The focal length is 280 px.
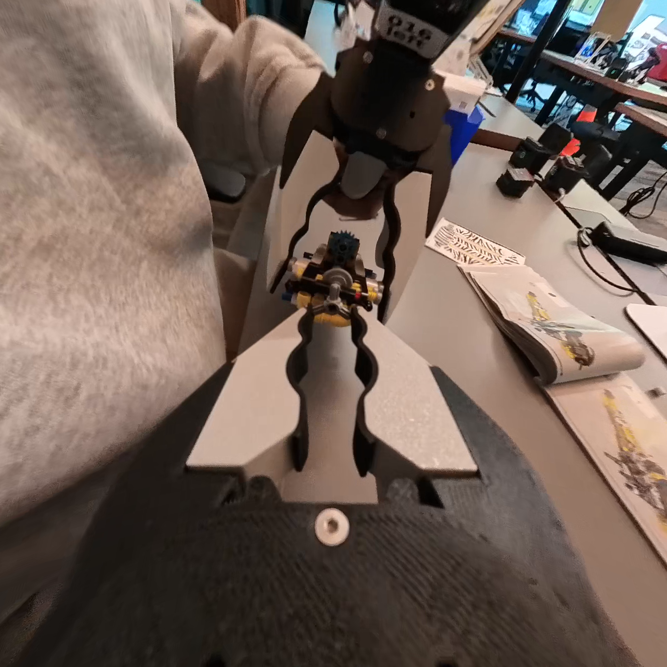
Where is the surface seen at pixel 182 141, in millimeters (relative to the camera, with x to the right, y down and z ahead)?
(-104, -133, 194)

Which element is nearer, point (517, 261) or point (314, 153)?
point (314, 153)

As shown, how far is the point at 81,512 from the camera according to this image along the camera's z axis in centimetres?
13.2

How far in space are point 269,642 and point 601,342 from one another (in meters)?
0.401

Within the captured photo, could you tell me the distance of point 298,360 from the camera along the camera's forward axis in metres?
0.101

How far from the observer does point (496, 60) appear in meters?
3.698

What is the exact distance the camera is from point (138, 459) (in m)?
0.065

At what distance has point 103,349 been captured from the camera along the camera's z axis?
4.31 inches

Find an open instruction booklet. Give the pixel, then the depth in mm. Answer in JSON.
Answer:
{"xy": [541, 324], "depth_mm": 324}

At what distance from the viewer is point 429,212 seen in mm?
185

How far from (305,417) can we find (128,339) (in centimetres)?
9.8

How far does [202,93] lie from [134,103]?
0.496 ft

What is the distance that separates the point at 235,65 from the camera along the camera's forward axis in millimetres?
244

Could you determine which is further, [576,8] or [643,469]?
[576,8]

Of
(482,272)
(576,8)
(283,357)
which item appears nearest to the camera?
(283,357)

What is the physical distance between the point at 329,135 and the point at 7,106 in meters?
0.142

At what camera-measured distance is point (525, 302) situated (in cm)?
36.4

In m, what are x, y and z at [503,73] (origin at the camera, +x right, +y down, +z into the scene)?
(2.220, -3.405, 3.660)
